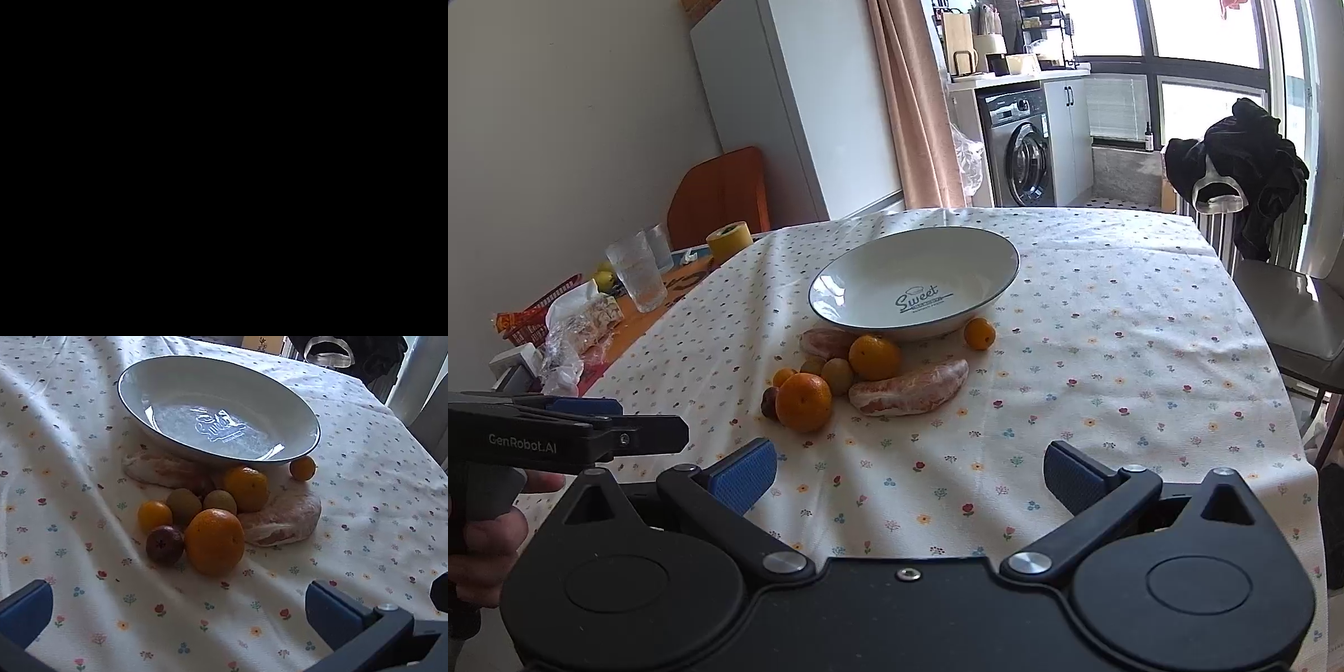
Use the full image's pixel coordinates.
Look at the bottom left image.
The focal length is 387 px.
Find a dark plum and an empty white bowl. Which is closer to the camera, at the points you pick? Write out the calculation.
Dark plum: pixel (165, 544), depth ≈ 24.7 cm
Empty white bowl: pixel (167, 381), depth ≈ 41.9 cm
Comparison: 24.7 < 41.9
Closer to the camera: dark plum
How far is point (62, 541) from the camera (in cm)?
25.5
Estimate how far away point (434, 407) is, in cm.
112.7
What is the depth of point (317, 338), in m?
1.200
